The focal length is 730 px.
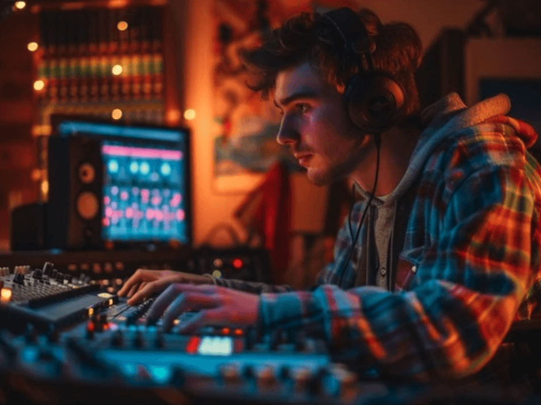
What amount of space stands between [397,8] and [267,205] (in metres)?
1.49

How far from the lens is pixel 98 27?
13.5 feet

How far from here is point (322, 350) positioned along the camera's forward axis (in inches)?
29.6

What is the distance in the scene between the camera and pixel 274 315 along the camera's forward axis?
36.0 inches

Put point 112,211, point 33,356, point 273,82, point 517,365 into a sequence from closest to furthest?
point 33,356
point 517,365
point 273,82
point 112,211

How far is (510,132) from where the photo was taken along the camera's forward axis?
47.9 inches

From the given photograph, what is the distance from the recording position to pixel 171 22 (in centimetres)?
446

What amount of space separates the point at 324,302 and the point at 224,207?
3.53m

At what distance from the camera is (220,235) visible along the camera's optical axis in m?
4.38

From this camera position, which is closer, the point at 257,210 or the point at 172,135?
the point at 172,135

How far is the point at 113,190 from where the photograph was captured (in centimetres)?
225

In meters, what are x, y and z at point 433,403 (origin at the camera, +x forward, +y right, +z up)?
(0.59, 0.13, -0.16)

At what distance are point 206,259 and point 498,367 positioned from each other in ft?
3.63

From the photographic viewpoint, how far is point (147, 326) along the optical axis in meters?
0.94

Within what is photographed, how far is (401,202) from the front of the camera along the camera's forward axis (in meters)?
1.37

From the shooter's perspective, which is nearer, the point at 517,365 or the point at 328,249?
the point at 517,365

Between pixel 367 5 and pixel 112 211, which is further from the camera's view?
pixel 367 5

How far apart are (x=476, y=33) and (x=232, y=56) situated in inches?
56.6

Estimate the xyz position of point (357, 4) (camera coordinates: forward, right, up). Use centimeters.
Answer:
(442, 53, 120)

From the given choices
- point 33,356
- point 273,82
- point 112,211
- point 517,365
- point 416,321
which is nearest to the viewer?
point 33,356

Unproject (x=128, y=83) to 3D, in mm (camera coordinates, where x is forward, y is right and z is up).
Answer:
(4106, -798, 669)

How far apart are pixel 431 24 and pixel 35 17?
2.34 metres

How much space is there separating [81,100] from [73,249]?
2.18 m
